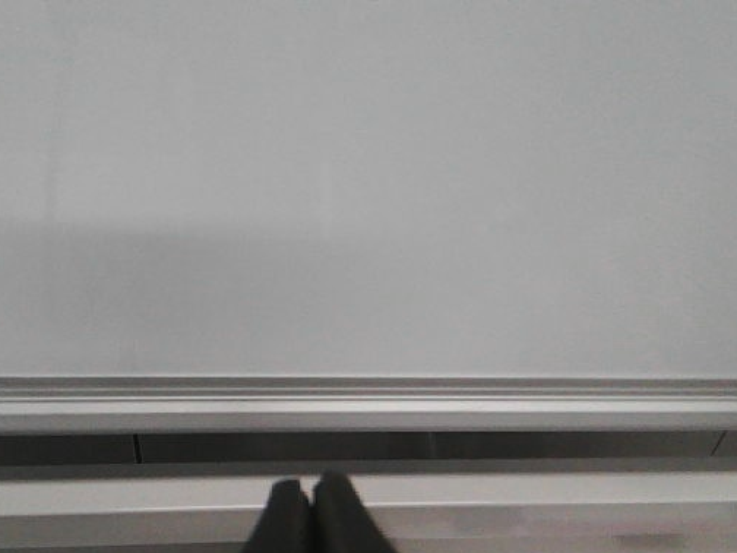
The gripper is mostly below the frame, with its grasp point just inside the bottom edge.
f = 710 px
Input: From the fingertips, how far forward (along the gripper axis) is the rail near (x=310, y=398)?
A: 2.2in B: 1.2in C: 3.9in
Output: C
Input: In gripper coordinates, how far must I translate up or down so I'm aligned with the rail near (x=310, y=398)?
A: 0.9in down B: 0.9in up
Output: A
